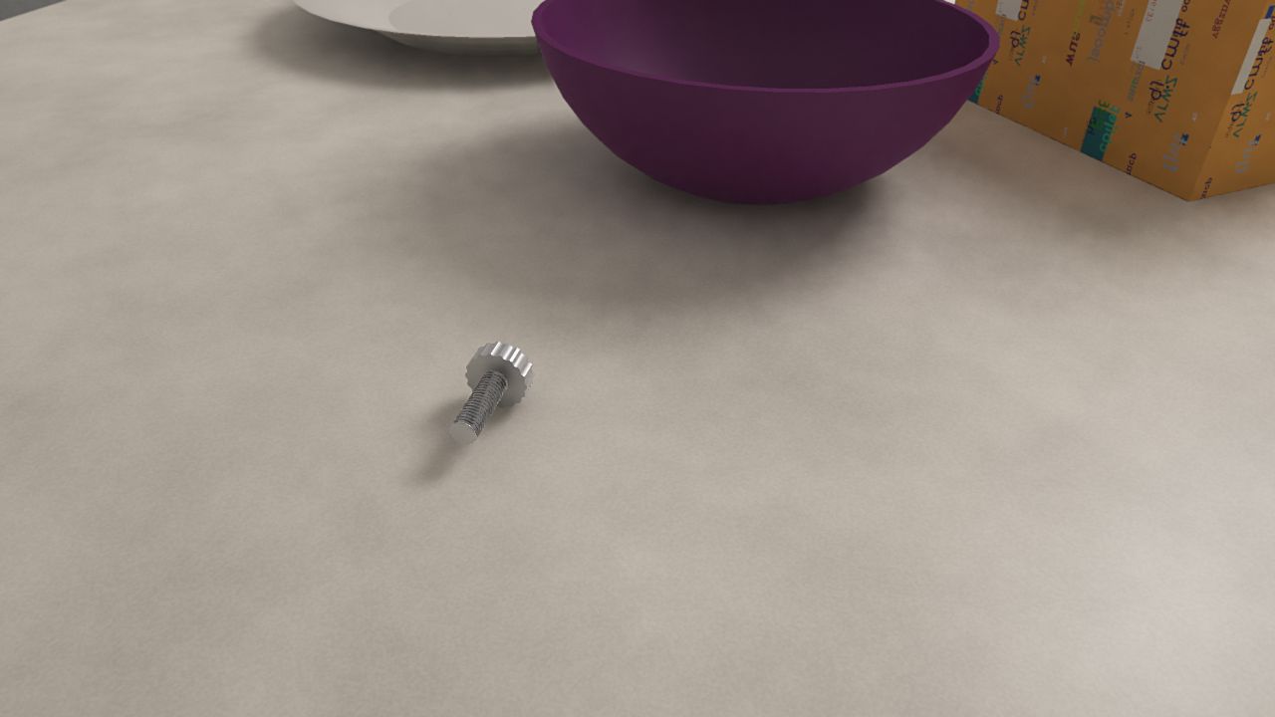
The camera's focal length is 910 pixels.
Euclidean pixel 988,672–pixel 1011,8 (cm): 29.0
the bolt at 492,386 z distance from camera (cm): 19.4
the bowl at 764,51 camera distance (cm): 35.6
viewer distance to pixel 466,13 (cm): 47.3
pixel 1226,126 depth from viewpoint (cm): 28.8
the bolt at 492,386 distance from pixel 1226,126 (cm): 25.1
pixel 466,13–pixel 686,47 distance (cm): 17.2
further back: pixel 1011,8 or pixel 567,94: pixel 1011,8
